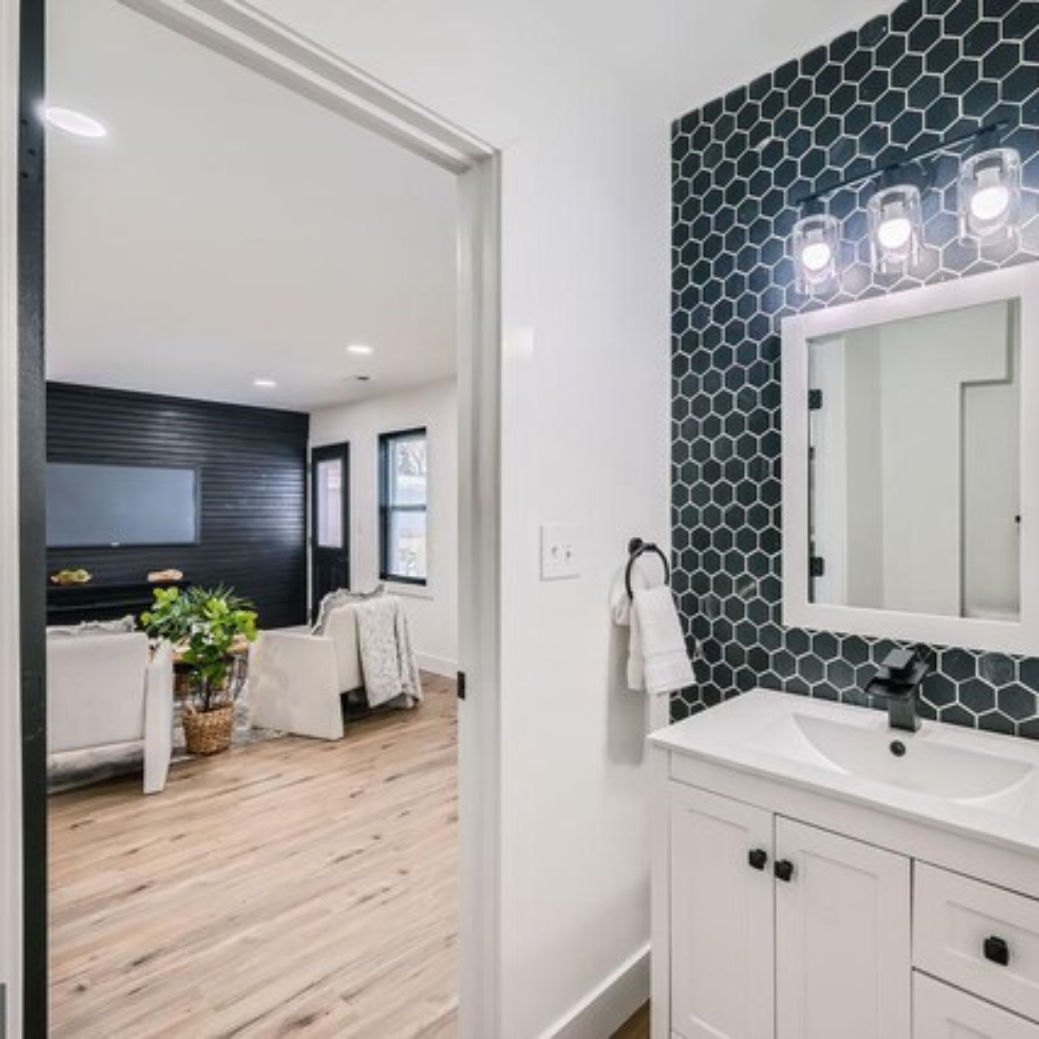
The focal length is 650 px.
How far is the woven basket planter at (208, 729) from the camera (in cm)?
360.2
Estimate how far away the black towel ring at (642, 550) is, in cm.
180.0
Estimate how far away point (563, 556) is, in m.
1.575
